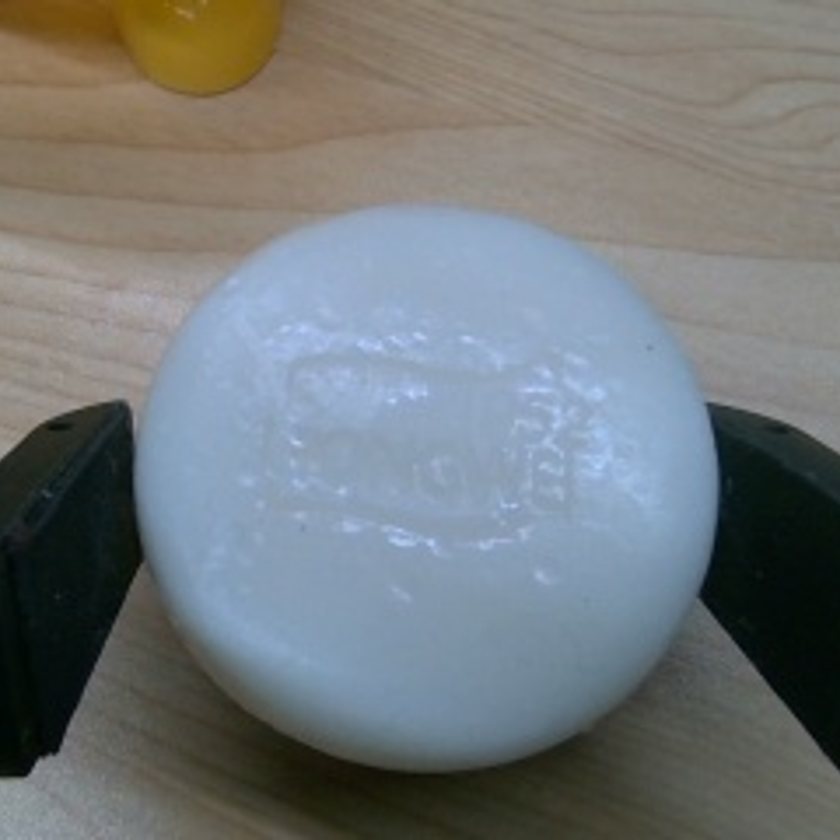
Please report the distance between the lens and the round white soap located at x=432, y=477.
7.3 centimeters from the camera.
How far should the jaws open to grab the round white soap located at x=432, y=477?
My estimate is 5.8 centimeters.
